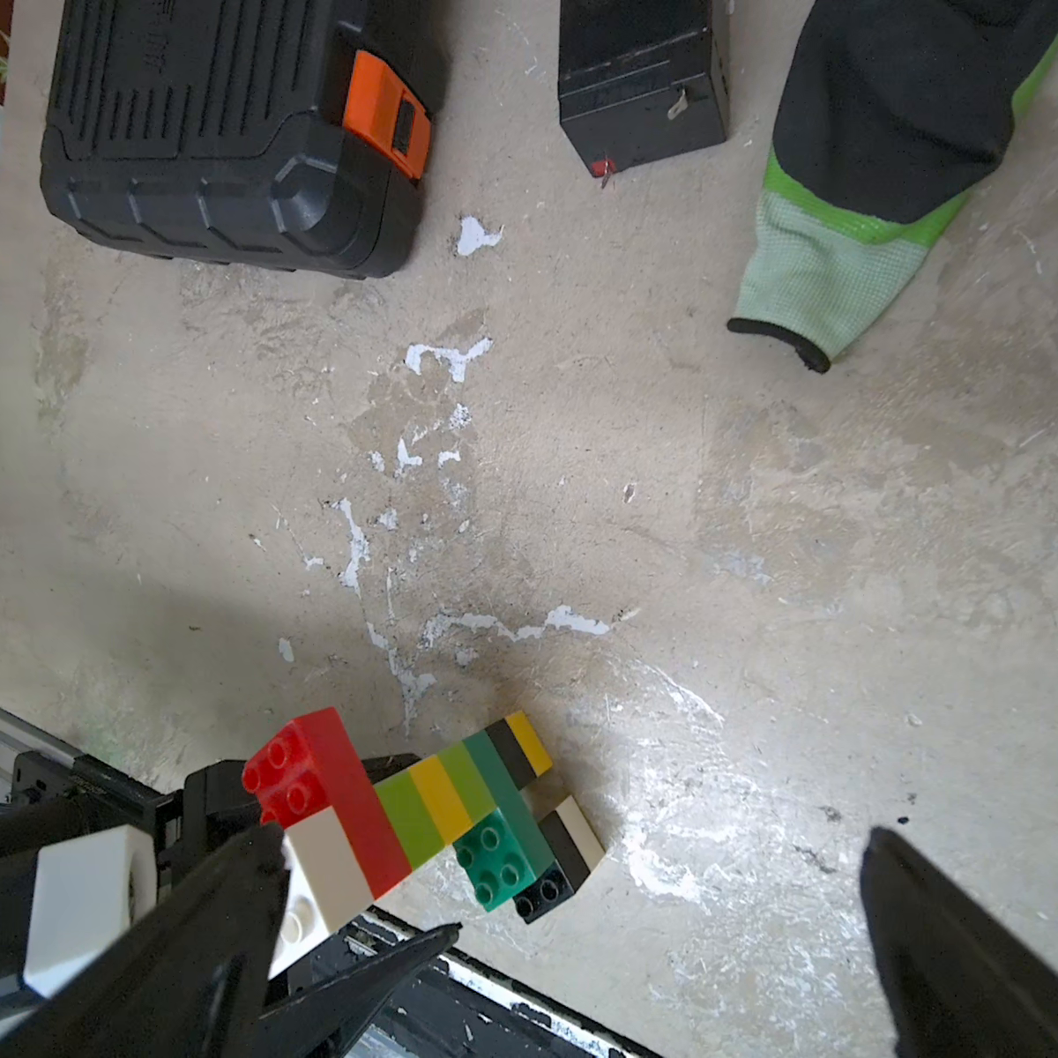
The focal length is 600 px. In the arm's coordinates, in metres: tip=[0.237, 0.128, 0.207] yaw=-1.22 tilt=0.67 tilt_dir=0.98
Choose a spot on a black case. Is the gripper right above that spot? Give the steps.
Black case: pixel (203, 160)
Spot straight below the gripper: (743, 672)
Error right in the image ≈ -0.271 m
Error up in the image ≈ 0.249 m
Image right, in the arm's axes = (cos(yaw), sin(yaw)) = (cos(-1.22), sin(-1.22)) = (0.344, -0.939)
Image up, in the arm's axes = (-sin(yaw), cos(yaw)) = (0.939, 0.344)
Move = error right × image right + error up × image up = -0.271 × (0.344, -0.939) + 0.249 × (0.939, 0.344) = (0.141, 0.340) m
Target = tip + move = (0.237, 0.128) + (0.141, 0.340) = (0.378, 0.468) m
Distance to move = √(0.141² + 0.340²) = 0.368 m
Lined up (within 0.02 m)? 0.368 ≥ 0.02, so no
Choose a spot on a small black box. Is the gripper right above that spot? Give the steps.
Small black box: pixel (644, 93)
Spot straight below the gripper: (743, 672)
Error right in the image ≈ -0.031 m
Error up in the image ≈ 0.234 m
Image right, in the arm's axes = (cos(yaw), sin(yaw)) = (cos(-1.22), sin(-1.22)) = (0.344, -0.939)
Image up, in the arm's axes = (-sin(yaw), cos(yaw)) = (0.939, 0.344)
Move = error right × image right + error up × image up = -0.031 × (0.344, -0.939) + 0.234 × (0.939, 0.344) = (0.209, 0.110) m
Target = tip + move = (0.237, 0.128) + (0.209, 0.110) = (0.446, 0.238) m
Distance to move = √(0.209² + 0.110²) = 0.236 m
Lined up (within 0.02 m)? 0.236 ≥ 0.02, so no
